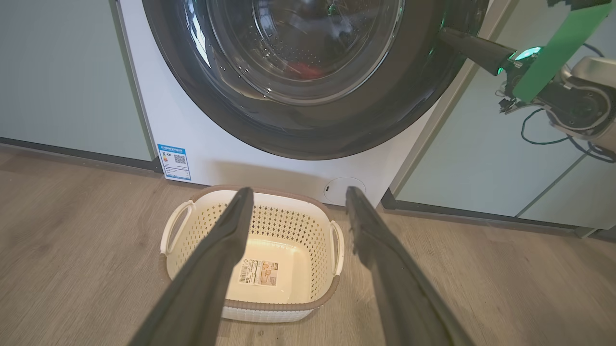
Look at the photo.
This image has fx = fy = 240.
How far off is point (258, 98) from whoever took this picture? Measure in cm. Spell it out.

Forty-six centimetres

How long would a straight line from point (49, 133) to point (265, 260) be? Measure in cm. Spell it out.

Sixty-five centimetres

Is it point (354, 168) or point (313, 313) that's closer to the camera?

Point (313, 313)

